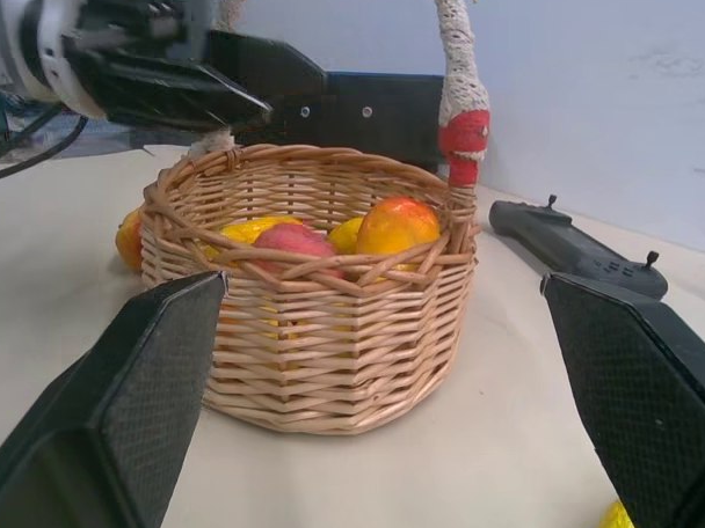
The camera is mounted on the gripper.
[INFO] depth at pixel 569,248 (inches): 18.5
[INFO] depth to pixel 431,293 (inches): 9.0
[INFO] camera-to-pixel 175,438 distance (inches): 2.9
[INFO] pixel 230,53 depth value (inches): 9.8
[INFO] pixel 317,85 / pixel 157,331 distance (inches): 8.8
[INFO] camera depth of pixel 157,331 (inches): 2.7
